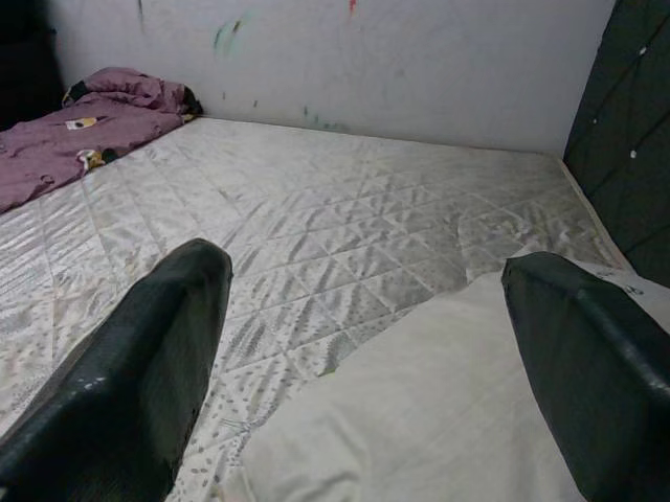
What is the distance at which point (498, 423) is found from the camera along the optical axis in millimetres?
355

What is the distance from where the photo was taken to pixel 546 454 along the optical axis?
13.17 inches

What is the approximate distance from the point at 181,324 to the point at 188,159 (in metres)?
1.25

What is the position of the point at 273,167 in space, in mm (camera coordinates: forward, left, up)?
(1190, 178, 219)

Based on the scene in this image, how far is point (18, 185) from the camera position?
1017 millimetres

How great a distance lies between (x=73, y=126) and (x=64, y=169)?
1.124ft

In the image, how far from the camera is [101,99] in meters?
1.54

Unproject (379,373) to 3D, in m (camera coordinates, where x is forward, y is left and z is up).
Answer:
(0.424, -0.042, -0.127)

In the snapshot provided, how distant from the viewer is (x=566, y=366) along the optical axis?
7.7cm

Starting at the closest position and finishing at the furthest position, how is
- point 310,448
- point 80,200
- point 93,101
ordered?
point 310,448, point 80,200, point 93,101

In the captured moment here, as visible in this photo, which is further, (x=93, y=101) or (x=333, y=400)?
(x=93, y=101)

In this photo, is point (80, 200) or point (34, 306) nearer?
point (34, 306)

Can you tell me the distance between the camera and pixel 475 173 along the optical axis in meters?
1.21

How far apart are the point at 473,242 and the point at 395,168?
0.40 metres

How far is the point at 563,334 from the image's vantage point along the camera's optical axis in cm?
7.8

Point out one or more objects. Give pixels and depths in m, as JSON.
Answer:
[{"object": "pillow", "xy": [419, 418], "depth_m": 0.365}]

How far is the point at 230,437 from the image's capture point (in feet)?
1.66

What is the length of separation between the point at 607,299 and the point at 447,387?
0.34 meters
